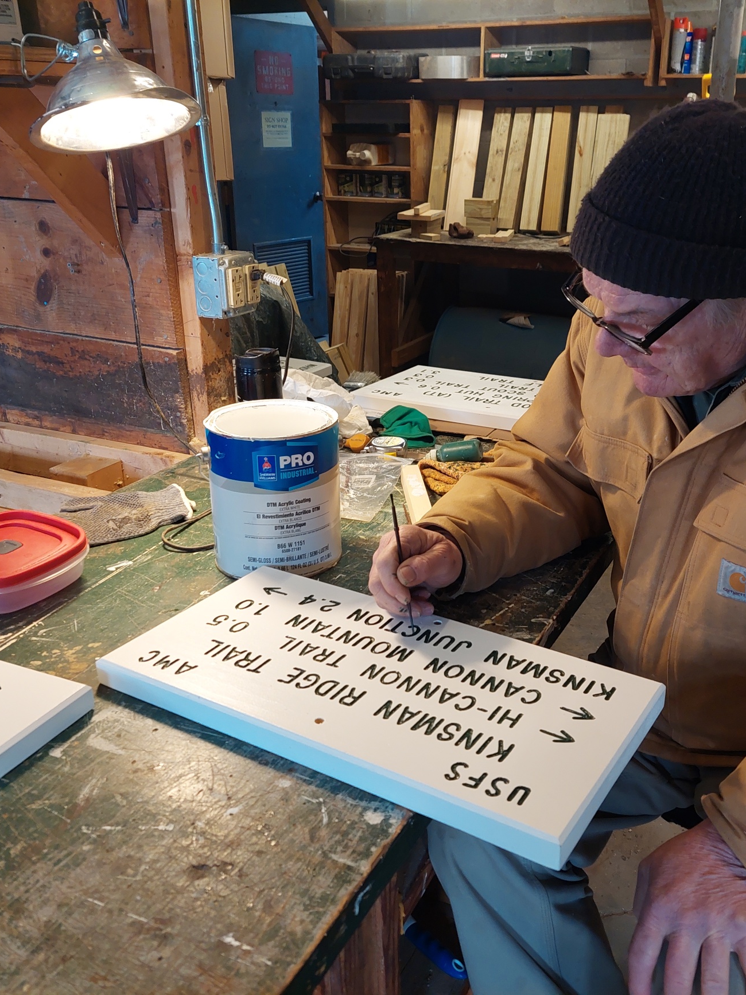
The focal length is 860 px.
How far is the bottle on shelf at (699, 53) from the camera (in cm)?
459.8
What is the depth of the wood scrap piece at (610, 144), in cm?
496.9
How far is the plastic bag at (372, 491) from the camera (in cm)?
145.4
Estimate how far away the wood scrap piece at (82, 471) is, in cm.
180.4
